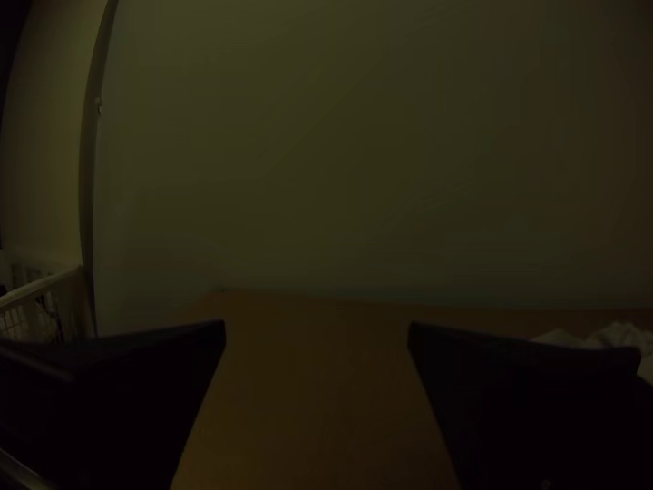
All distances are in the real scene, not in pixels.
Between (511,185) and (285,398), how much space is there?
547 mm

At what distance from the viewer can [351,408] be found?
265mm

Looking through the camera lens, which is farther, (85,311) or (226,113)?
(85,311)

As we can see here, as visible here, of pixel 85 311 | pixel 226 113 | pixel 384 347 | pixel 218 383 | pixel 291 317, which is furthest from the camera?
pixel 85 311

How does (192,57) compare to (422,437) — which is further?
(192,57)

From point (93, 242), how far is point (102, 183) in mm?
147

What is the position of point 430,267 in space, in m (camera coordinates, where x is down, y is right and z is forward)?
(0.042, 0.197, 0.573)

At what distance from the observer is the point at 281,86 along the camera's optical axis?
523 mm

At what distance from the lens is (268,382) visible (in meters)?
0.296

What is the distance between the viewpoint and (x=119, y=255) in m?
0.608

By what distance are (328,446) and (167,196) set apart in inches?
21.73

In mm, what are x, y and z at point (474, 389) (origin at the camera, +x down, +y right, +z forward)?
(34, 36, 63)

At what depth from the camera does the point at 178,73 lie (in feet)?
1.716

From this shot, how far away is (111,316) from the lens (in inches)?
25.30

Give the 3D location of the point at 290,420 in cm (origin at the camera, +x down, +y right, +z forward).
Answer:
(15.4, -3.0, 24.3)

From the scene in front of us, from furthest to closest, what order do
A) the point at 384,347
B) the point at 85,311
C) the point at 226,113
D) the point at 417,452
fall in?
the point at 85,311 > the point at 226,113 > the point at 384,347 > the point at 417,452

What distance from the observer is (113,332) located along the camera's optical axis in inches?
25.63

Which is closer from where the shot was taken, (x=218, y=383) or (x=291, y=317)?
(x=218, y=383)

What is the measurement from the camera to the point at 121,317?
2.098ft

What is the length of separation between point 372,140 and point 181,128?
0.371m

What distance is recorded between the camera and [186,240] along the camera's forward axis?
1.936 feet

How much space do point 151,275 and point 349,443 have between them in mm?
569

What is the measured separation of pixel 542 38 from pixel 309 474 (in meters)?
0.847
